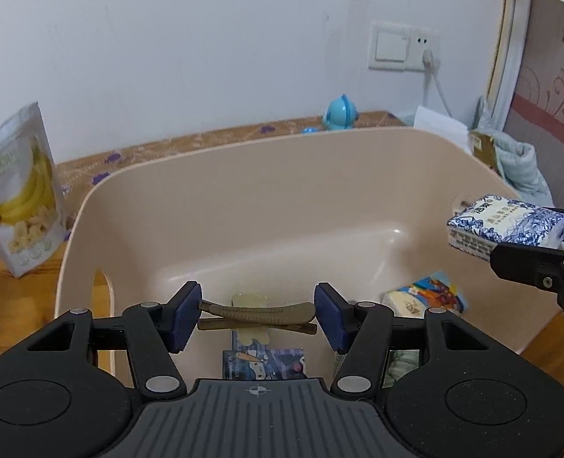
<question>Would the colourful tissue pack located at (430, 297) be farther from the viewpoint than the spot at (240, 391)?</question>
<answer>Yes.</answer>
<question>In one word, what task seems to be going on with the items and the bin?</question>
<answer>Sorting</answer>
<question>I'd like the distance from the camera to the spot located at (264, 362). I need it in cm. Leave out the unit.</question>
<answer>18.5</answer>
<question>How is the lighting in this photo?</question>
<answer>The scene is evenly and brightly lit, so the inside of the bin is easy to see.</answer>
<question>The spot at (274, 372) further away than the banana chips pouch located at (16, 197)?</question>
<answer>No.</answer>
<question>What distance is the blue toy located at (340, 112) from the camera at? I need it in cm. Leave out the unit.</question>
<answer>45.3</answer>
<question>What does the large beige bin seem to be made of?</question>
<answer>Smooth plastic</answer>
